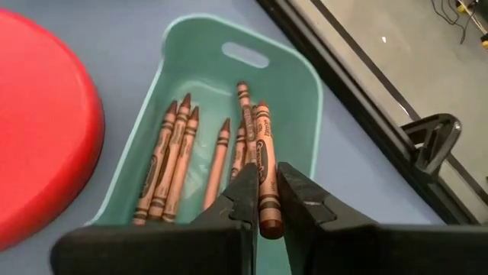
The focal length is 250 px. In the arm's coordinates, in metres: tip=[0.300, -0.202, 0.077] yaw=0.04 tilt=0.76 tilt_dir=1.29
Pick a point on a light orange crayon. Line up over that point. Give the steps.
Light orange crayon: at (271, 228)
Where the gripper would land: (226, 199)
Error right in the picture ≈ -0.008 m (measured in the arm's xy plane; from this camera angle, the point appears right of the landing spot)
Error up in the picture ≈ -0.020 m
Picture right, in the arm's axes = (cos(yaw), sin(yaw)) = (cos(0.04), sin(0.04)) = (0.999, 0.040)
Picture up, in the arm's axes = (-sin(yaw), cos(yaw)) = (-0.040, 0.999)
Move = error right · picture right + error up · picture up = -0.008 · (0.999, 0.040) + (-0.020) · (-0.040, 0.999) = (-0.007, -0.020) m
Goal = tip + move = (0.300, -0.202) + (-0.007, -0.020) = (0.293, -0.222) m
Distance to move = √((-0.007)² + (-0.020)²) = 0.021 m
Already lined up (within 0.02 m)? 0.021 ≥ 0.02, so no
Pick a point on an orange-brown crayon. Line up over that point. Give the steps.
Orange-brown crayon: at (160, 151)
Where the gripper would land: (226, 199)
Error right in the picture ≈ -0.049 m
Error up in the picture ≈ 0.029 m
Picture right, in the arm's axes = (cos(yaw), sin(yaw)) = (cos(0.04), sin(0.04)) = (0.999, 0.040)
Picture up, in the arm's axes = (-sin(yaw), cos(yaw)) = (-0.040, 0.999)
Move = error right · picture right + error up · picture up = -0.049 · (0.999, 0.040) + 0.029 · (-0.040, 0.999) = (-0.050, 0.027) m
Goal = tip + move = (0.300, -0.202) + (-0.050, 0.027) = (0.250, -0.175) m
Distance to move = √((-0.050)² + 0.027²) = 0.057 m
Already lined up (within 0.02 m)? 0.057 ≥ 0.02, so no
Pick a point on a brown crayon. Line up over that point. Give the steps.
Brown crayon: at (158, 202)
Where the gripper would land: (226, 199)
Error right in the picture ≈ -0.046 m
Error up in the picture ≈ -0.004 m
Picture right, in the arm's axes = (cos(yaw), sin(yaw)) = (cos(0.04), sin(0.04)) = (0.999, 0.040)
Picture up, in the arm's axes = (-sin(yaw), cos(yaw)) = (-0.040, 0.999)
Move = error right · picture right + error up · picture up = -0.046 · (0.999, 0.040) + (-0.004) · (-0.040, 0.999) = (-0.046, -0.006) m
Goal = tip + move = (0.300, -0.202) + (-0.046, -0.006) = (0.254, -0.208) m
Distance to move = √((-0.046)² + (-0.006)²) = 0.046 m
Already lined up (within 0.02 m)? 0.046 ≥ 0.02, so no
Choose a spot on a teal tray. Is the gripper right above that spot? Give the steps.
Teal tray: at (200, 71)
Where the gripper would land: (226, 199)
Error right in the picture ≈ -0.026 m
Error up in the picture ≈ 0.092 m
Picture right, in the arm's axes = (cos(yaw), sin(yaw)) = (cos(0.04), sin(0.04)) = (0.999, 0.040)
Picture up, in the arm's axes = (-sin(yaw), cos(yaw)) = (-0.040, 0.999)
Move = error right · picture right + error up · picture up = -0.026 · (0.999, 0.040) + 0.092 · (-0.040, 0.999) = (-0.030, 0.091) m
Goal = tip + move = (0.300, -0.202) + (-0.030, 0.091) = (0.270, -0.111) m
Distance to move = √((-0.030)² + 0.091²) = 0.096 m
Lined up (within 0.02 m)? 0.096 ≥ 0.02, so no
